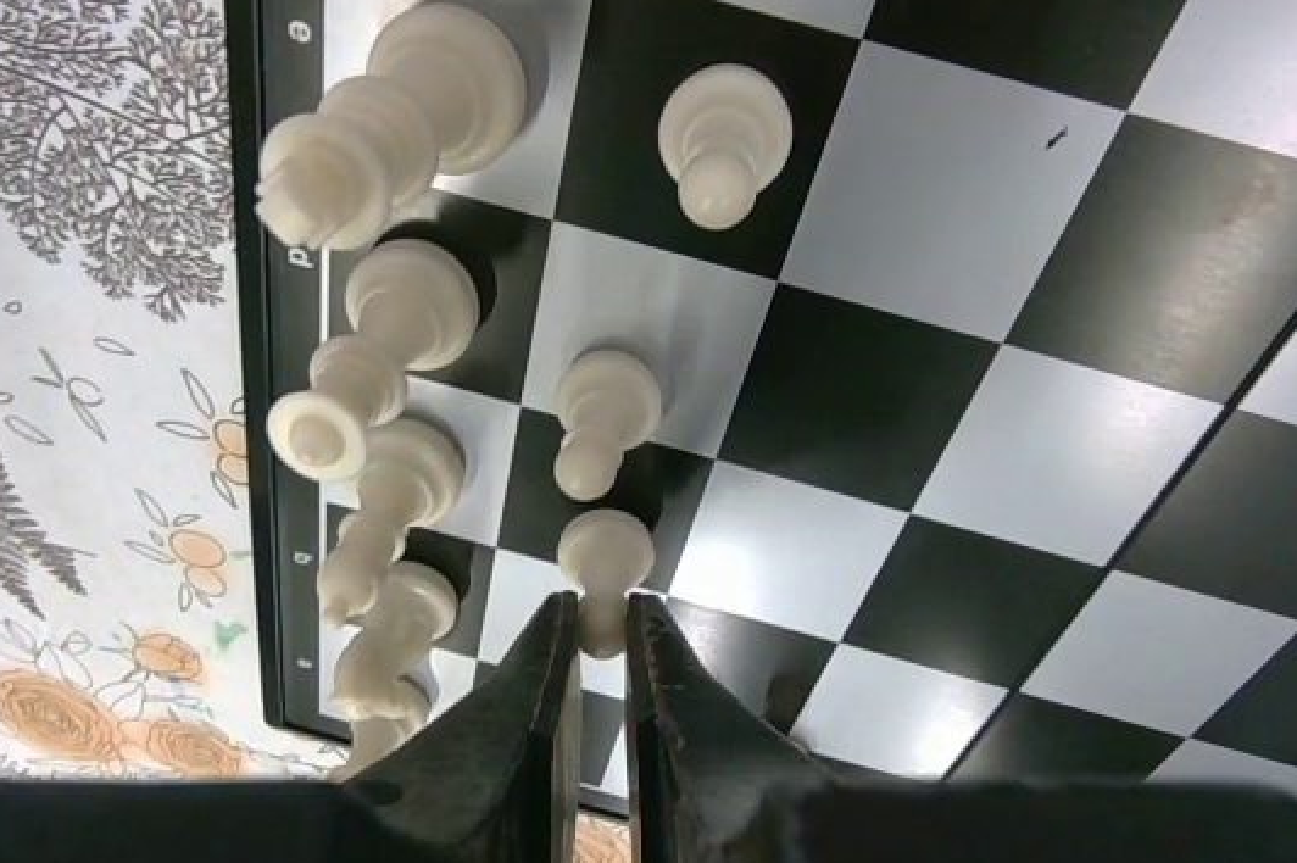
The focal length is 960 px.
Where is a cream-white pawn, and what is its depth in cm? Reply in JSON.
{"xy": [608, 547], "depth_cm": 15.3}
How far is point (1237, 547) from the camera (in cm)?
14.2
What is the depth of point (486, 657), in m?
0.190
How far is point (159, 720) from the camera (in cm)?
25.6
